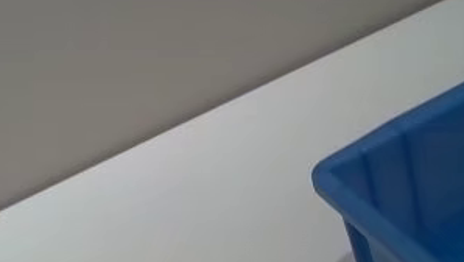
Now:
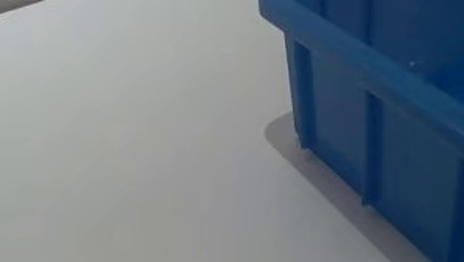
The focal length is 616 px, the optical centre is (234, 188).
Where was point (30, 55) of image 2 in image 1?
[132, 204]
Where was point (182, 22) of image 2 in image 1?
[257, 160]
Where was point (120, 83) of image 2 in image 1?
[208, 228]
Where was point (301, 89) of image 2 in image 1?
[357, 246]
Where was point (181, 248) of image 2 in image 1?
out of view
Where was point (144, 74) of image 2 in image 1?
[227, 217]
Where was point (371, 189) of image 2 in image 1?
out of view
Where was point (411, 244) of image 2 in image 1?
out of view
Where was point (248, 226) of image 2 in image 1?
out of view
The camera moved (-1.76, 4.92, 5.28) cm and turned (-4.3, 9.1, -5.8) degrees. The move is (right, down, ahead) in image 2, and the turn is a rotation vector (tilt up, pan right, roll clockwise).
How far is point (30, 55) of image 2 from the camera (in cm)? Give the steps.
In image 1: (132, 204)
Lens distortion: small
Without the rotation = (132, 204) rotated by (4.3, -9.1, 5.8) degrees = (29, 141)
Shift in y = 141 - 55 = 86 px
Pixels from centre = 141 - 188 = -47 px
Depth = (focal length × move down - pixels from centre × move ahead) / shift = (616 × 4.92 - (-47) × 5.28) / 86 = (3030.72 - (-248.16)) / 86 = 3278.88 / 86 = 38.1 cm
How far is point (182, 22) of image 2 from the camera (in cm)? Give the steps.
In image 1: (257, 160)
Lens distortion: small
Without the rotation = (257, 160) rotated by (4.3, -9.1, 5.8) degrees = (164, 111)
Shift in y = 111 - 22 = 89 px
Pixels from centre = 111 - 188 = -77 px
Depth = (focal length × move down - pixels from centre × move ahead) / shift = (616 × 4.92 - (-77) × 5.28) / 89 = (3030.72 - (-406.56)) / 89 = 3437.28 / 89 = 38.6 cm
